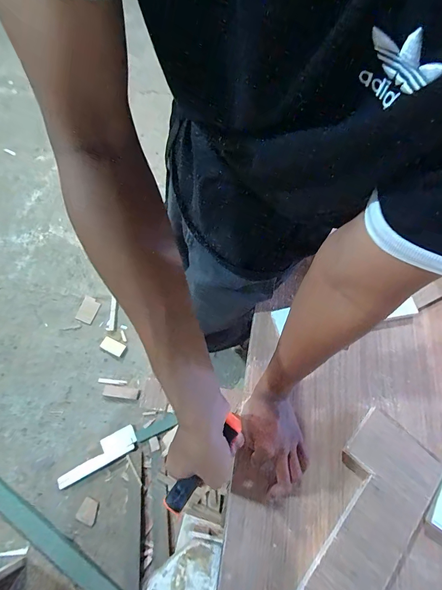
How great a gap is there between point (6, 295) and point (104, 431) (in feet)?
2.36

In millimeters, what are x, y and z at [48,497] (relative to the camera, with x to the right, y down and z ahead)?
(-566, 661, 1032)

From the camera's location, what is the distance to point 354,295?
254mm

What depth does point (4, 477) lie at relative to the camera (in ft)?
3.43

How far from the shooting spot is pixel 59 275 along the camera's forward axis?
1370 millimetres

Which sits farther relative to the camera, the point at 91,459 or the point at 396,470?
the point at 91,459

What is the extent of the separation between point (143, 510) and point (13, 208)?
1.41 metres

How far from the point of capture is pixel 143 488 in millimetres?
1065

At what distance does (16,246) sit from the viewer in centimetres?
141.8

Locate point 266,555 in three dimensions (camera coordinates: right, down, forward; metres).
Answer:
(0.061, 0.351, 0.425)

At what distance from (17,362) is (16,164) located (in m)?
1.07

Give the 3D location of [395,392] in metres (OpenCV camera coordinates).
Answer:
(0.290, 0.161, 0.524)

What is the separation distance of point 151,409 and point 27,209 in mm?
1120

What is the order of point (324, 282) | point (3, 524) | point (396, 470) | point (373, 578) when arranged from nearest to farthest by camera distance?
1. point (324, 282)
2. point (373, 578)
3. point (396, 470)
4. point (3, 524)

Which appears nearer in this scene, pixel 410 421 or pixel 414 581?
pixel 414 581

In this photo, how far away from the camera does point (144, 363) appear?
124.3 centimetres

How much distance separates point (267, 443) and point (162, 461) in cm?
80.4

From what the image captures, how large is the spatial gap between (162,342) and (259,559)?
36.0cm

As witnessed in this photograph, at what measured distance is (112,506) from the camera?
40.93 inches

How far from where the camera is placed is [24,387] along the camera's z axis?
1.17m

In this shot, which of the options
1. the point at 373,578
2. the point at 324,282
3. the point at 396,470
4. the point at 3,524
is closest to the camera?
the point at 324,282

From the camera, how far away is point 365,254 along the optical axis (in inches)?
9.06

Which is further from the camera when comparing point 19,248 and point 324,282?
point 19,248
